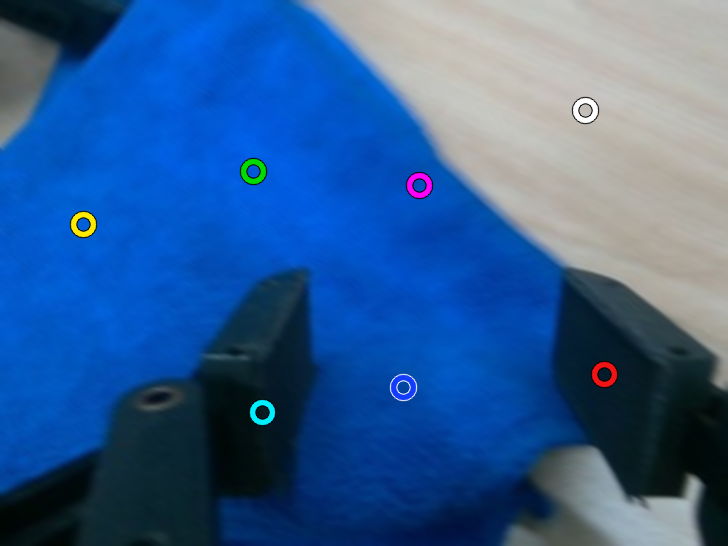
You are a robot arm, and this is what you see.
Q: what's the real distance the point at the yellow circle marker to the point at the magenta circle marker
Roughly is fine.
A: 10 cm.
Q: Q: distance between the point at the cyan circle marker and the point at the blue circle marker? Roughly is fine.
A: 4 cm.
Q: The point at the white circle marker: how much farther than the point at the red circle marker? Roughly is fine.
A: 8 cm.
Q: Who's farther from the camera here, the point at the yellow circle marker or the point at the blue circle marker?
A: The point at the yellow circle marker.
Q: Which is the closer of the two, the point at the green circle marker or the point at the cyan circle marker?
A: The point at the cyan circle marker.
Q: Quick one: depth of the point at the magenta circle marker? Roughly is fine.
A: 13 cm.
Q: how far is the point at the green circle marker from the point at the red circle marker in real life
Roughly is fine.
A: 12 cm.
